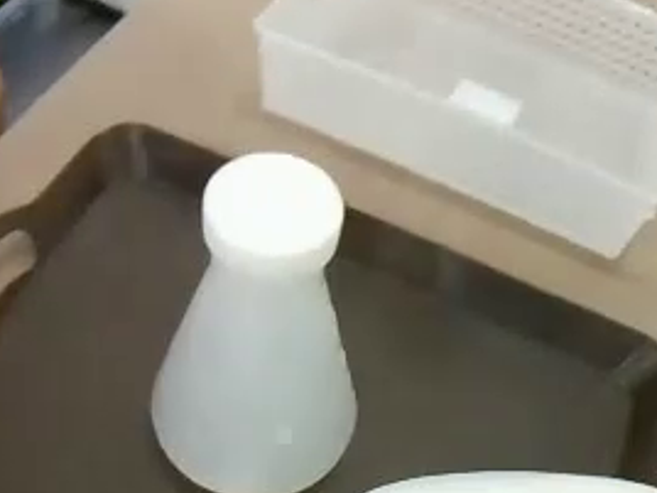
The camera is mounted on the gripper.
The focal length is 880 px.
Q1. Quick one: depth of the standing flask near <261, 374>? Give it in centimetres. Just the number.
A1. 37.2

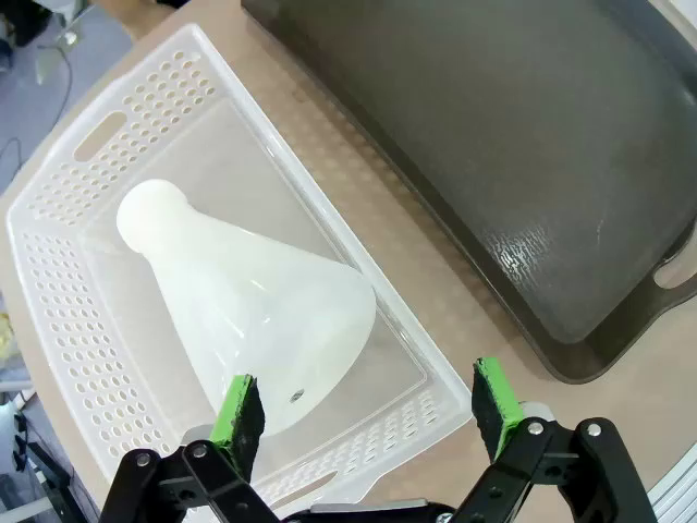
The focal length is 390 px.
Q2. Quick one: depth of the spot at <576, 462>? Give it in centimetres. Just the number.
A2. 8.8

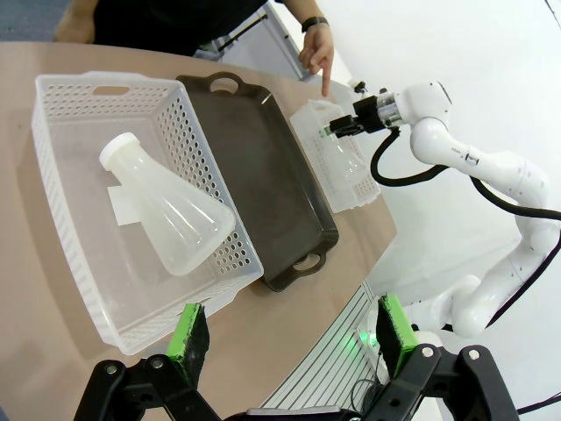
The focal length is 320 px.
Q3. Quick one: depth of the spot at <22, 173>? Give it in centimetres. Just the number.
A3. 25.5

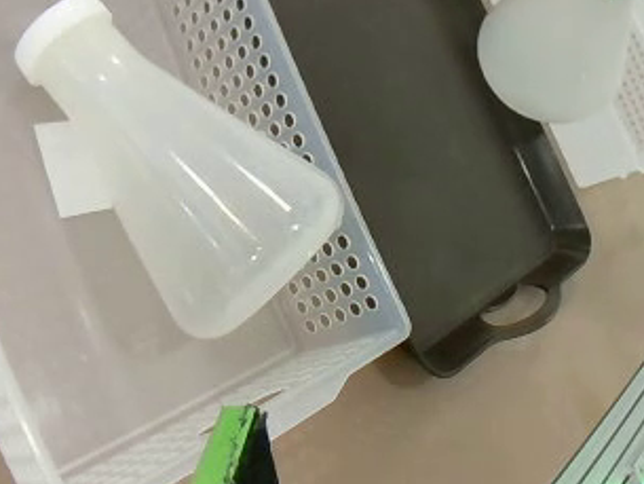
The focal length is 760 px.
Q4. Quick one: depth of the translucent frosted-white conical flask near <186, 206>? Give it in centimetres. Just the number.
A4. 34.8

